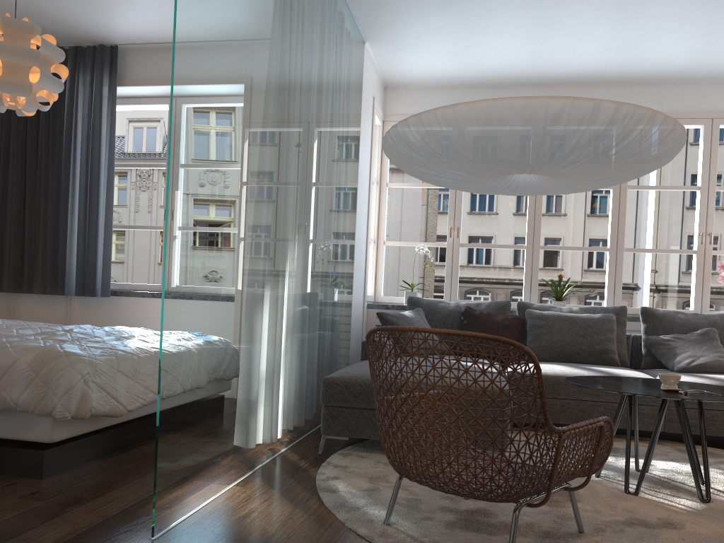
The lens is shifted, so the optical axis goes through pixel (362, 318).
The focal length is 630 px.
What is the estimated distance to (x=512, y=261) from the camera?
59340 millimetres

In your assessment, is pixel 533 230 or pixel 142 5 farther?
pixel 533 230

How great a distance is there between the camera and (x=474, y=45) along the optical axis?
472cm

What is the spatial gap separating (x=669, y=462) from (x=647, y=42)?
9.95 ft

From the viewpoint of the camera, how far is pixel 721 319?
4.60 metres

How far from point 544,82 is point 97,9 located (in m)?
3.58

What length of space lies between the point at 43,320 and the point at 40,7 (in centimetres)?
243

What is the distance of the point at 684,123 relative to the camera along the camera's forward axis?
520 centimetres

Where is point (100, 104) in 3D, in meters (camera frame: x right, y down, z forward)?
(-2.10, -1.72, 5.02)

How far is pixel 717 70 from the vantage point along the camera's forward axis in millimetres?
4960

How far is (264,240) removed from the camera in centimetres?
284

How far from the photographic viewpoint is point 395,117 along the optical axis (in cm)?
566

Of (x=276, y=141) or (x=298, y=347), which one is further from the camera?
(x=298, y=347)

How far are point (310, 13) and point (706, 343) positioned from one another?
3.43m

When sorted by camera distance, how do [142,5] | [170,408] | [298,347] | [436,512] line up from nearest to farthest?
1. [170,408]
2. [436,512]
3. [298,347]
4. [142,5]

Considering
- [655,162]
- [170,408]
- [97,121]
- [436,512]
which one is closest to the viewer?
[170,408]

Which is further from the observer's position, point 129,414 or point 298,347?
point 298,347

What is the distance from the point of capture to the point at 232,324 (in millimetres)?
2534

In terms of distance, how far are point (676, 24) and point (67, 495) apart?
15.1ft

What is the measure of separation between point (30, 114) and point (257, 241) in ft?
6.77

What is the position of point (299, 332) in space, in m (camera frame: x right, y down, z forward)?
(-0.35, 0.08, 3.46)

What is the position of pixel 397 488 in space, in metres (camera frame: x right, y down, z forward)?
(0.13, 0.60, 2.21)

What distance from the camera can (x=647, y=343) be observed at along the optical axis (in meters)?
4.53
